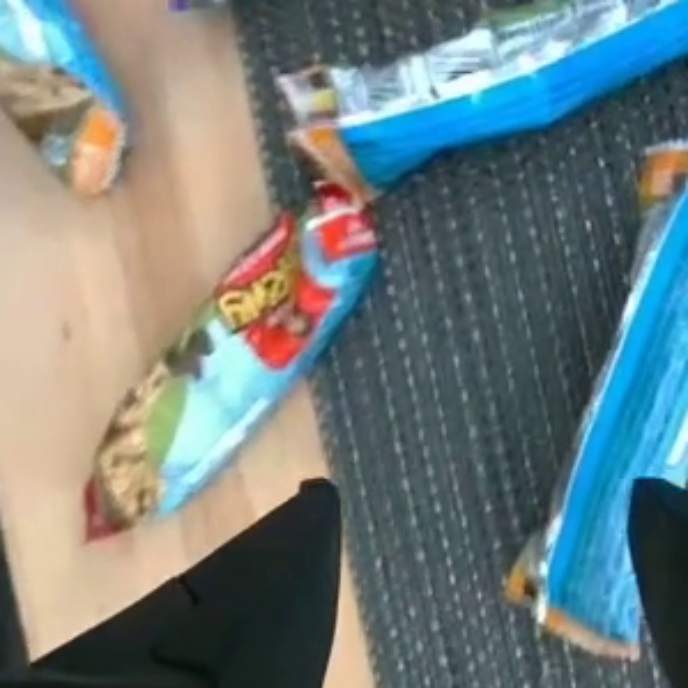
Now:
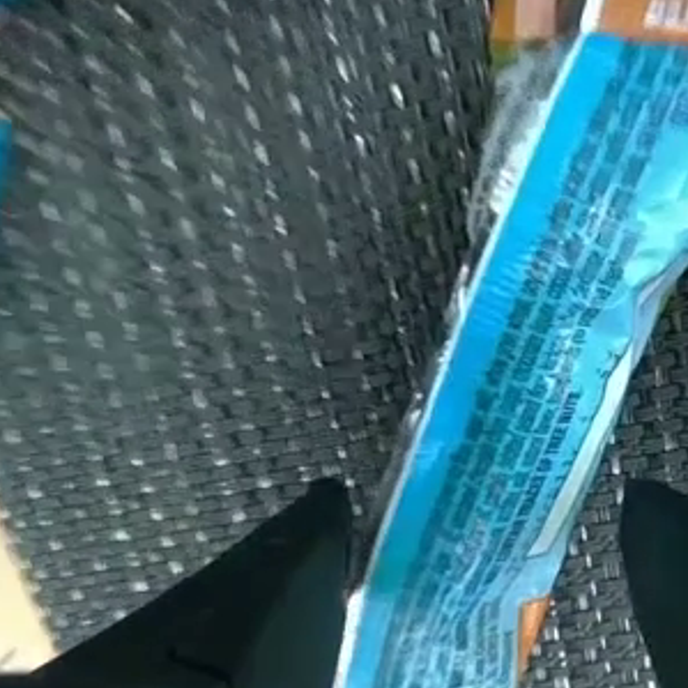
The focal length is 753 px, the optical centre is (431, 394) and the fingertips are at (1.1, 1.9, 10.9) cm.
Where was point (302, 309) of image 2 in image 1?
[530, 341]
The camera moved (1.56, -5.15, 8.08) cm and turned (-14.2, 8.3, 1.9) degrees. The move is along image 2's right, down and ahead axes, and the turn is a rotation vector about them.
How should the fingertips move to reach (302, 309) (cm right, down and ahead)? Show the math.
In image 1: (530, 341)
Lens distortion: small
With the camera's turn undone = (530, 341) rotated by (14.2, -8.3, -1.9) degrees = (417, 145)
Shift in y = 145 − 309 = -164 px
Pixels from centre = 145 − 394 = -249 px
Depth = (focal length × move down − pixels from centre × move ahead) ÷ shift = (753 × (-5.15) − (-249) × 8.08) ÷ (-164) = (-3877.95 − (-2011.92)) ÷ (-164) = -1866.03 ÷ (-164) = 11.4 cm
Right of the camera = (x − centre x) × depth ÷ focal length = (302 − 431) × 11.4 ÷ 753 = -2.0 cm
Down from the camera = (y − centre y) × depth ÷ focal length = (309 − 394) × 11.4 ÷ 753 = -1.3 cm
Offset = (right, down, depth) − fingertips = (-2.0, -1.3, 11.4) − (1.1, 1.9, 10.9) = (-3.1, -3.2, 0.5) cm
If I closed now, would that point be between the fingertips? no
